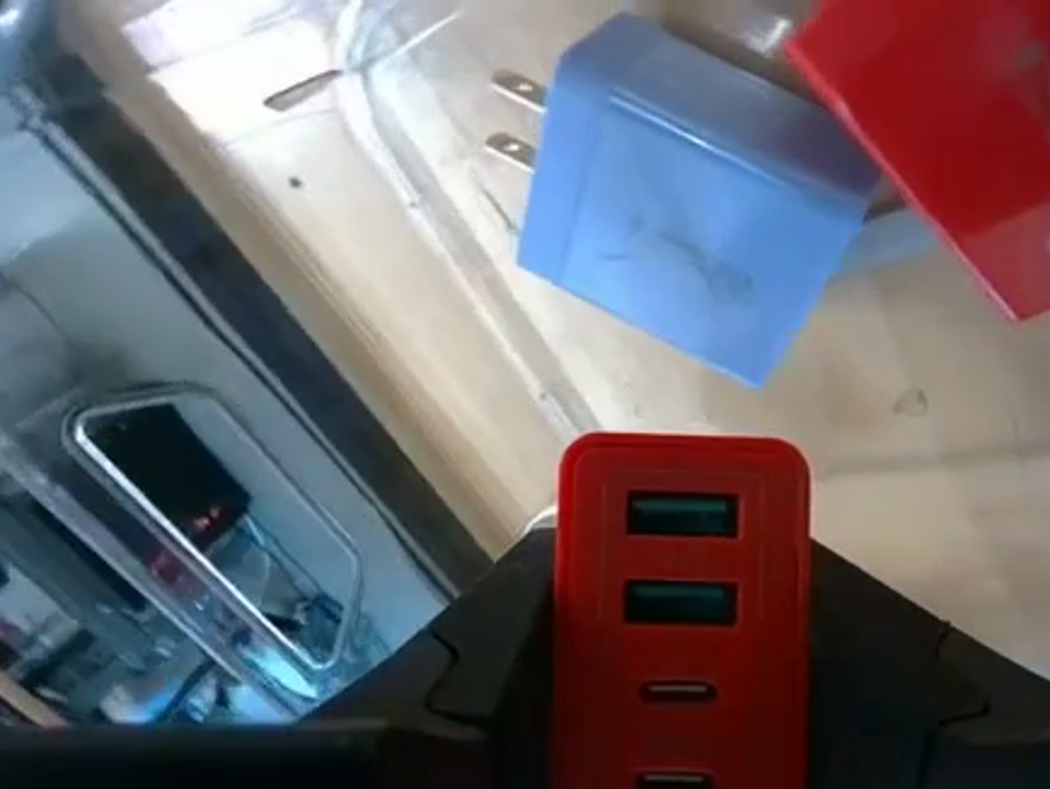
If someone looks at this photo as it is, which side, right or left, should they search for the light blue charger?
right
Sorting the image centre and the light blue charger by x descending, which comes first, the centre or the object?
the object
